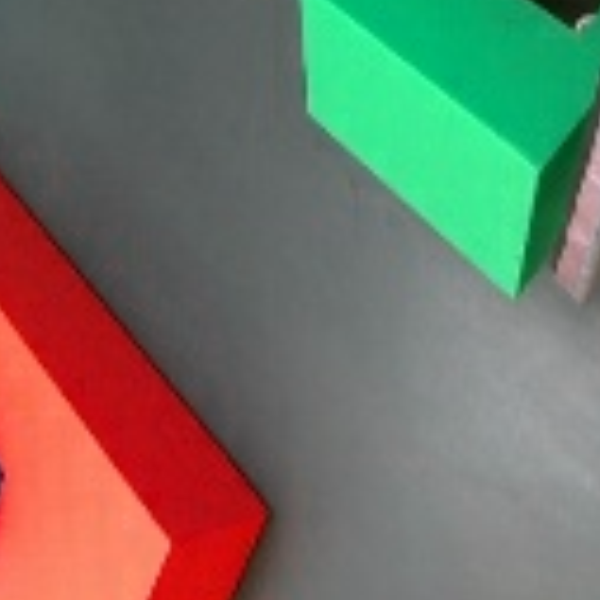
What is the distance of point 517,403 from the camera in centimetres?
21.8

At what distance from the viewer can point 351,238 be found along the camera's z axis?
249mm

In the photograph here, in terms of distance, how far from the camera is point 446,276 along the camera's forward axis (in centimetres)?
23.1

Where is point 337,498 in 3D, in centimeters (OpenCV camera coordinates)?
(1.3, 4.9, 24.8)

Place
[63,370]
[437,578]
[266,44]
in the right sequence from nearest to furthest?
[437,578] → [63,370] → [266,44]

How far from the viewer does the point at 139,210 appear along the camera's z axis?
299 mm

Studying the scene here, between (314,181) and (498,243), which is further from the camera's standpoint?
(314,181)

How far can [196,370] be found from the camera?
28.0 cm

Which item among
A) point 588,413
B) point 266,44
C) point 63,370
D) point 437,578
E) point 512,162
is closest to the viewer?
point 512,162

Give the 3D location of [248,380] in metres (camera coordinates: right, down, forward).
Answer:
(-0.018, 0.021, 0.269)

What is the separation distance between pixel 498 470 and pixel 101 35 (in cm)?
21.0

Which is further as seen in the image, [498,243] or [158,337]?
[158,337]

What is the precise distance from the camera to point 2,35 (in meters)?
0.347

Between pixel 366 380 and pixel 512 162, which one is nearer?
pixel 512 162

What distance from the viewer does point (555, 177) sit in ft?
0.437

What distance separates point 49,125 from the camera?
1.075 feet

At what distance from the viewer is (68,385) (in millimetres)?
246

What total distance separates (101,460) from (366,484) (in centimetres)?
8.2

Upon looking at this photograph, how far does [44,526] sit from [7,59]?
0.178 metres

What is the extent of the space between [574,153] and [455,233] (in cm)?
2.9

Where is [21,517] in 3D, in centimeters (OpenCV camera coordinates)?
(-8.7, 5.1, 24.6)

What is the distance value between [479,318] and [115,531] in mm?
118

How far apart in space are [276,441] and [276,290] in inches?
1.55
